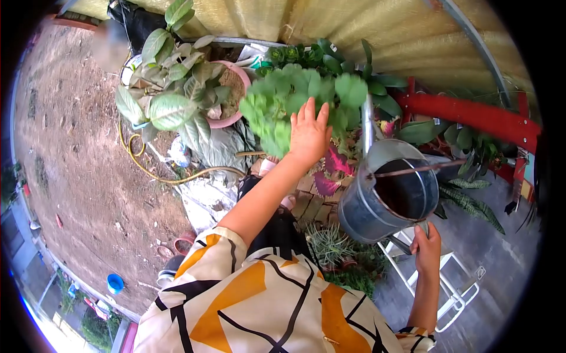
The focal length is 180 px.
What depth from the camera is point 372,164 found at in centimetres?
33.3

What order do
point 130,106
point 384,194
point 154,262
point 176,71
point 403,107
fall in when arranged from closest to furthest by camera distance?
1. point 130,106
2. point 176,71
3. point 384,194
4. point 403,107
5. point 154,262

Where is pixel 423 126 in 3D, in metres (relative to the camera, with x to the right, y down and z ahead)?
(0.567, -0.184, 0.477)

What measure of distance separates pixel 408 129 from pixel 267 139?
0.526 meters

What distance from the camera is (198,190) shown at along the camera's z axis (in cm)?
130.9

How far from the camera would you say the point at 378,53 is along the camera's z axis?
0.600m

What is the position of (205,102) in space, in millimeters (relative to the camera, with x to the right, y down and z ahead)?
(-175, -196, 434)

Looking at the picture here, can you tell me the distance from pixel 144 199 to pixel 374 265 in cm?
256.1

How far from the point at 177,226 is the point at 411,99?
1875 millimetres

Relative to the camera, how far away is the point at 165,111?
19.3cm

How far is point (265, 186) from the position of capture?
0.361 m

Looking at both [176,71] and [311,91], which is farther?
[311,91]

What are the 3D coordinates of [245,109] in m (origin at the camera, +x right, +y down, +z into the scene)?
(-0.067, -0.173, 0.447)

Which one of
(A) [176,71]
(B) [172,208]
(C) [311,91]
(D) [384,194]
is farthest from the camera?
(B) [172,208]

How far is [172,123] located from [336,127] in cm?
40.8

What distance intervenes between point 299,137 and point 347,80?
7.51 inches

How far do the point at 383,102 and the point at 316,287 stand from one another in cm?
74.8

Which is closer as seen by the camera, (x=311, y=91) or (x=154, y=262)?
(x=311, y=91)

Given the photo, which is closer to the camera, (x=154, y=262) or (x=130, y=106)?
(x=130, y=106)

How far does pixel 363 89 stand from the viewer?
14.04 inches

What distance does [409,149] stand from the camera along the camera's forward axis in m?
0.349

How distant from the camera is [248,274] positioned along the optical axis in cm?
23.0

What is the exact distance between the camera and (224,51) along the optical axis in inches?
38.83
